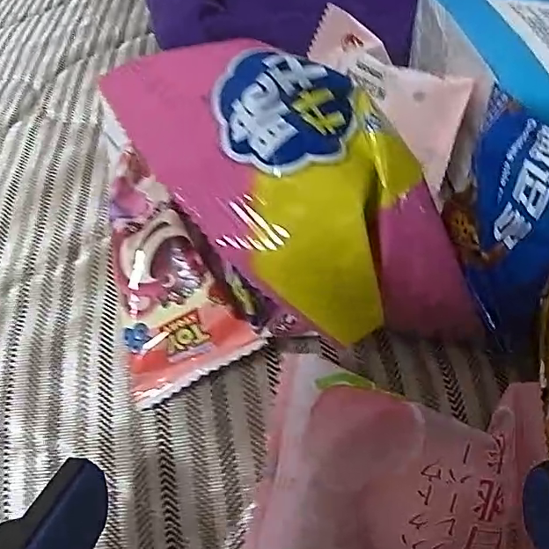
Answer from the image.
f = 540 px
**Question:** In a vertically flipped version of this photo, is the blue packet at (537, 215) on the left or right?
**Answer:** right

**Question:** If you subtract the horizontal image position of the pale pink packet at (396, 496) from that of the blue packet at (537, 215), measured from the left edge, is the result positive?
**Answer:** yes

